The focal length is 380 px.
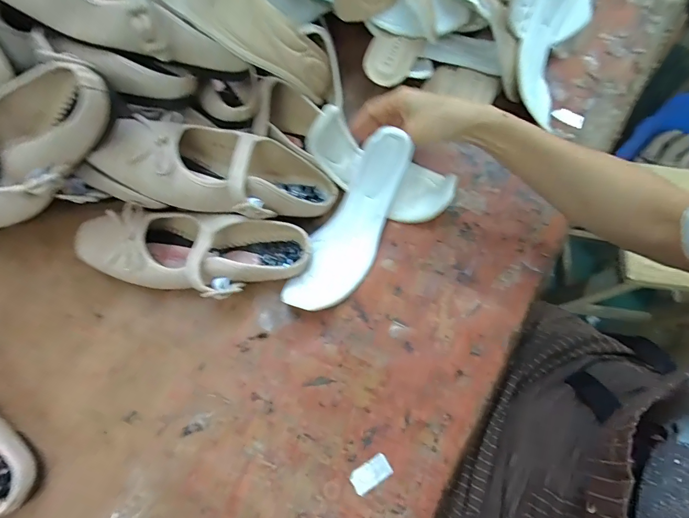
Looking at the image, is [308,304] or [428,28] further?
[428,28]

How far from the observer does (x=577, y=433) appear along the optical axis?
1.195 ft

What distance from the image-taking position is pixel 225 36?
35.7 centimetres

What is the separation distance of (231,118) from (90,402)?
1.095ft

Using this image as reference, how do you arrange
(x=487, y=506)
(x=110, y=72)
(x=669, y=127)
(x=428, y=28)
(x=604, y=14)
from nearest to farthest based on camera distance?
(x=110, y=72), (x=487, y=506), (x=428, y=28), (x=604, y=14), (x=669, y=127)

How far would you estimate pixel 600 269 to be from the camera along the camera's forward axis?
0.74 metres

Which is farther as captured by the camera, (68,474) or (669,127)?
(669,127)

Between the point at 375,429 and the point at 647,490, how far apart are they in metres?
0.23

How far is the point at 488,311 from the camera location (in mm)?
429

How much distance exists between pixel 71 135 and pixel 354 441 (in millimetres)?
387

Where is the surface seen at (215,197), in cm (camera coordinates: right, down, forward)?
(-13.1, -6.3, 38.2)

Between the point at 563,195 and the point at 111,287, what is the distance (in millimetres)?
498

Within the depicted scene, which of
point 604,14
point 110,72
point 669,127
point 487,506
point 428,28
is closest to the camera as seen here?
point 110,72

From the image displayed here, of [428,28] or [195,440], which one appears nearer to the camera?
[195,440]

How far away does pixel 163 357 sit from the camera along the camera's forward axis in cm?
40.4

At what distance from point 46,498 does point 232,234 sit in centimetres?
31.3

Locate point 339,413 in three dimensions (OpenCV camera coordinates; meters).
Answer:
(-0.005, 0.162, 0.396)

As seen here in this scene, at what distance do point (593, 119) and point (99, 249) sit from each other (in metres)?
0.64

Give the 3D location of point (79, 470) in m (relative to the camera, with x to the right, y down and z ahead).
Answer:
(-0.263, 0.209, 0.372)

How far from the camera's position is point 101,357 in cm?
40.3

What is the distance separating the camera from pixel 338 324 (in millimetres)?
420

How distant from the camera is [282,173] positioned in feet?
1.46

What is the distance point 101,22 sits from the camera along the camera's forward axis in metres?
0.33
